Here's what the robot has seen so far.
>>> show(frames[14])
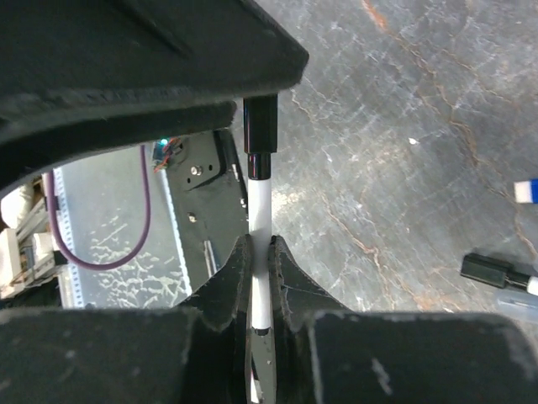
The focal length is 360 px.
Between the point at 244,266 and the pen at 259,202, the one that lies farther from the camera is the pen at 259,202.
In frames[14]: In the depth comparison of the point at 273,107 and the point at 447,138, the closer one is the point at 273,107.
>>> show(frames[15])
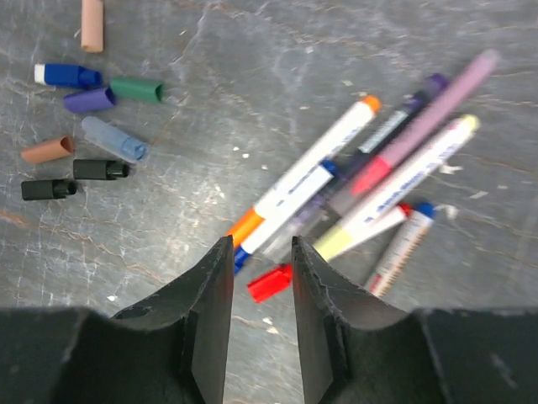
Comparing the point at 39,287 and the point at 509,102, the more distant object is the point at 39,287.
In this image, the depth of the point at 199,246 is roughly 9.1 in.
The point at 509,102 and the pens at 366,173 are 3.4 in apart.
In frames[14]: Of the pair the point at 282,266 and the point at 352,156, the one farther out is the point at 352,156.
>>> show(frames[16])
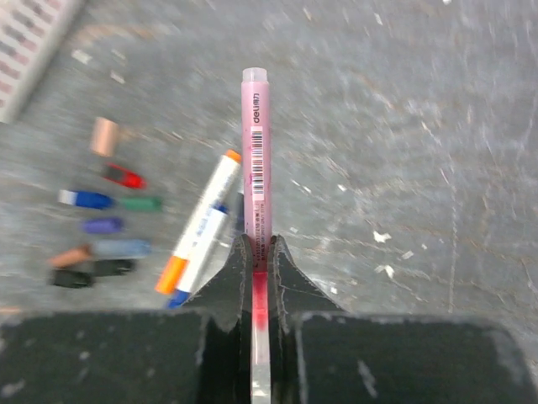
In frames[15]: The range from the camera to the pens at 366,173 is 8.1 in.
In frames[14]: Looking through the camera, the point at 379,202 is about 10.1 in away.
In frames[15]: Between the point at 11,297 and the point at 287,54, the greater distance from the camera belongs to the point at 11,297.
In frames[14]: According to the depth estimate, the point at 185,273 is 16.5 in from the camera.
